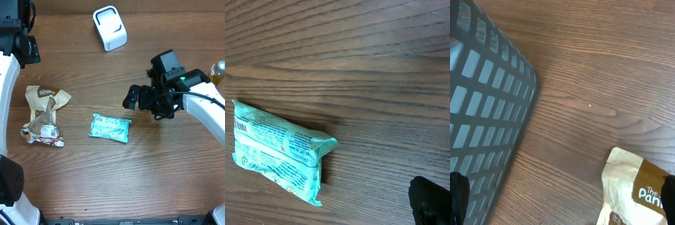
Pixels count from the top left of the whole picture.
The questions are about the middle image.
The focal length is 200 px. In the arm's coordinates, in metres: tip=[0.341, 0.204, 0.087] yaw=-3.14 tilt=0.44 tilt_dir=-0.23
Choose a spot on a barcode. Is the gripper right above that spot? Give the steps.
Barcode: at (242, 127)
Going straight down, the gripper lands at: (359, 119)
Error right in the picture ≈ -0.116 m
Error up in the picture ≈ -0.020 m
Picture right, in the arm's axes = (cos(yaw), sin(yaw)) = (cos(-3.14), sin(-3.14)) = (-1.000, -0.002)
Picture up, in the arm's axes = (-sin(yaw), cos(yaw)) = (0.002, -1.000)
Move = error right × picture right + error up × picture up = -0.116 × (-1.000, -0.002) + (-0.020) × (0.002, -1.000) = (0.116, 0.020) m
Target = tip + move = (0.341, 0.204) + (0.116, 0.020) = (0.457, 0.224) m
Distance to move = √(0.116² + 0.020²) = 0.118 m
Lined up (within 0.02 m)? 0.118 ≥ 0.02, so no
